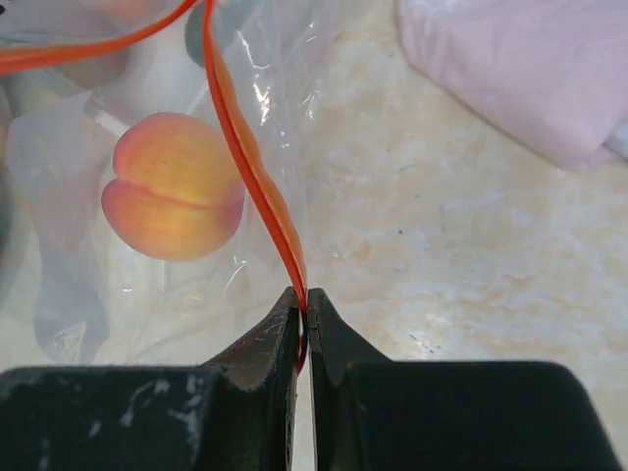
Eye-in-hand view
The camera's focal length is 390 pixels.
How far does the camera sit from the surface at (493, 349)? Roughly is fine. approx. 34cm
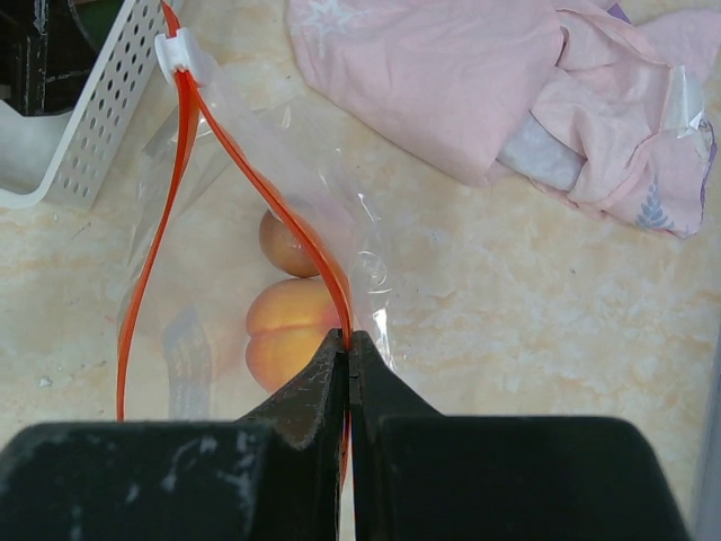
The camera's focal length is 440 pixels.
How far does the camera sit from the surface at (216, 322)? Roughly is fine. approx. 36cm
